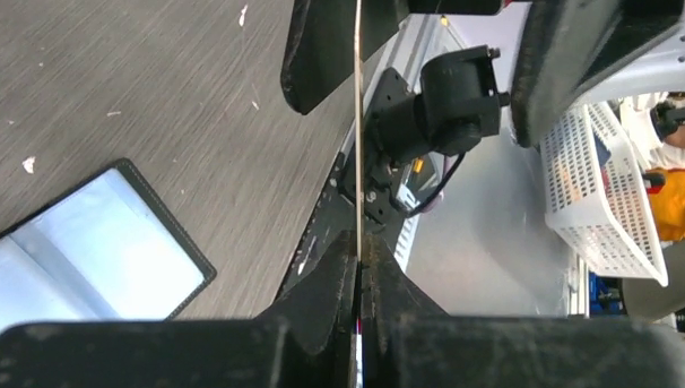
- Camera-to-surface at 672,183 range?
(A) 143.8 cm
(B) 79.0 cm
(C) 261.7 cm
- (A) 143.8 cm
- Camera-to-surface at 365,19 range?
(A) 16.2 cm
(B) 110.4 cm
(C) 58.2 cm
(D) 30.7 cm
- (A) 16.2 cm
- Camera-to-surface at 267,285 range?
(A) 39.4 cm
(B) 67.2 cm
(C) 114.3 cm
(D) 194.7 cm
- (A) 39.4 cm
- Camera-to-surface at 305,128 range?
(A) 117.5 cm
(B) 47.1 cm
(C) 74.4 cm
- (B) 47.1 cm
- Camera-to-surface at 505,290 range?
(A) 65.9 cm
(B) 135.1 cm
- (A) 65.9 cm
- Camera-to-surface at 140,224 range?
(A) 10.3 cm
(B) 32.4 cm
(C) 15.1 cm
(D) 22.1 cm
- (B) 32.4 cm
